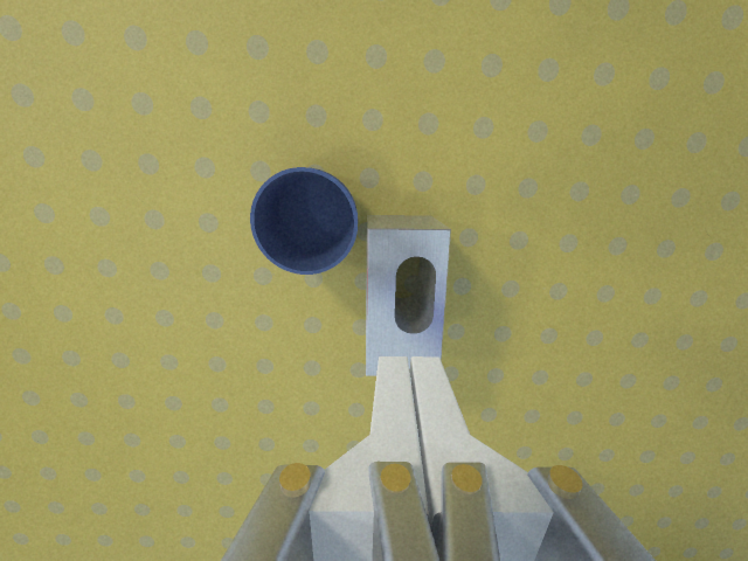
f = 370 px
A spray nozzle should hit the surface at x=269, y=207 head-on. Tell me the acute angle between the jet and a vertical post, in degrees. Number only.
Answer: 85
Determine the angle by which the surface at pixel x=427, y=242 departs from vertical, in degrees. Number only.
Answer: 90
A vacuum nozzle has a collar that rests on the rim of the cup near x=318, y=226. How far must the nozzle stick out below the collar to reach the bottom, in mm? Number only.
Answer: 36
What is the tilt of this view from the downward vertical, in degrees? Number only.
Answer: 17
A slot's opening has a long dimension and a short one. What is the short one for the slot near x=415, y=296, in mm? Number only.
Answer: 18
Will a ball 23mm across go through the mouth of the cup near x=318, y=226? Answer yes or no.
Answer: Yes.
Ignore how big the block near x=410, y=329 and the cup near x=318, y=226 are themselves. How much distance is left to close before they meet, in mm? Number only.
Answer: 4
